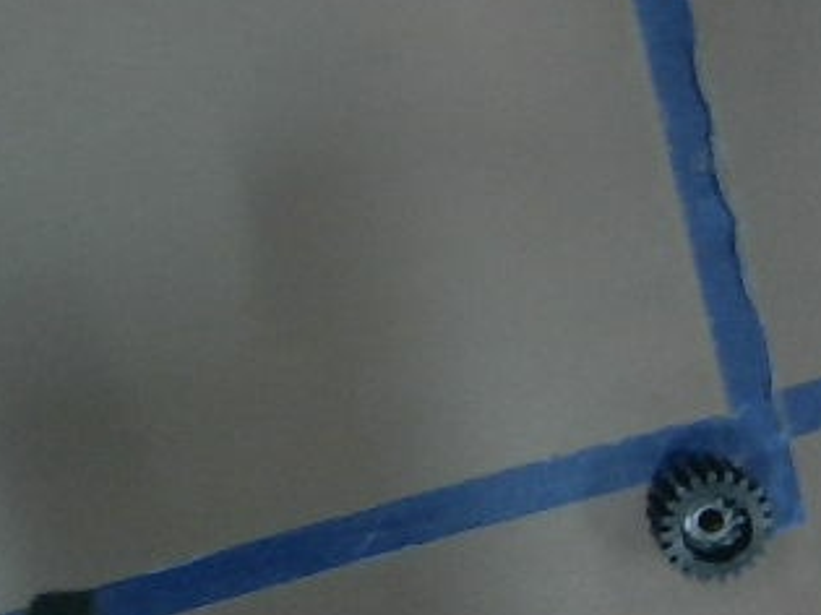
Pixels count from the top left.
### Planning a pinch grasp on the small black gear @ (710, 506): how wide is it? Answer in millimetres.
23 millimeters

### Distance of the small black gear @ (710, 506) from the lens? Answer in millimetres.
228 millimeters

